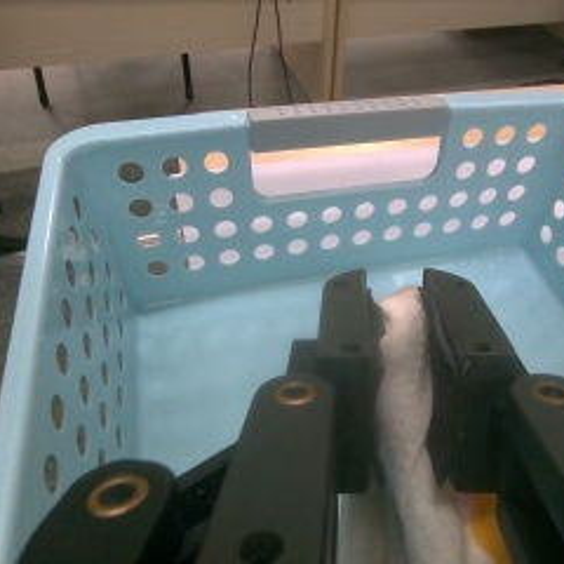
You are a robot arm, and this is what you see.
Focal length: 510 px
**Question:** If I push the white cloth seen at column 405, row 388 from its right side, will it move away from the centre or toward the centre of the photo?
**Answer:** toward the centre

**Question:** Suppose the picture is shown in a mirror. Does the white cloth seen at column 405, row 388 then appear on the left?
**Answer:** yes

